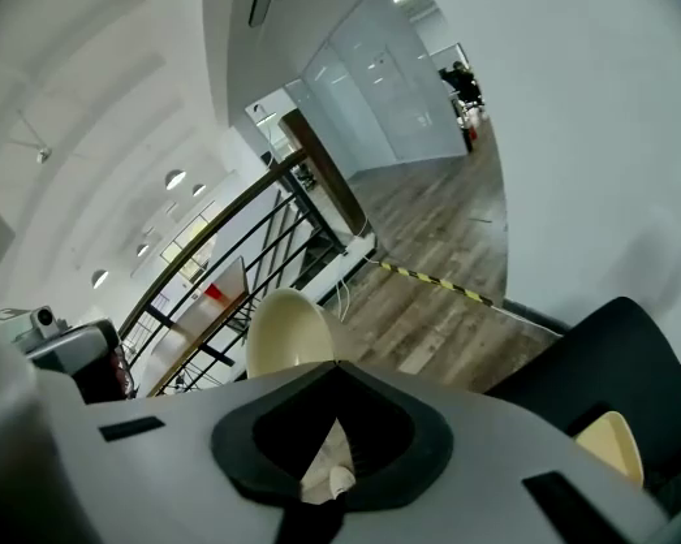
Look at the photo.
Question: does the camera sit more than 5.4 meters from the spot at column 349, row 98
Return a boolean.
Answer: False

Question: The spot at column 388, row 293 is further than the spot at column 396, row 331 by how much? Roughly is fine.
Answer: 0.2 meters.

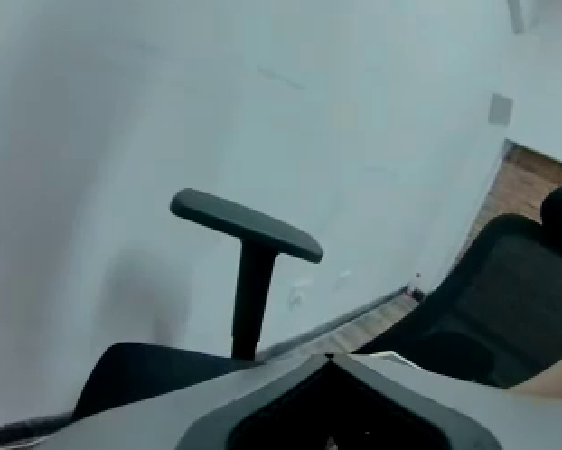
Question: does the camera sit more than 0.3 meters from the spot at column 244, row 84
Return a boolean.
Answer: True

Question: The spot at column 512, row 172 is further than the spot at column 391, row 165 by how much? Roughly is fine.
Answer: 0.6 meters.

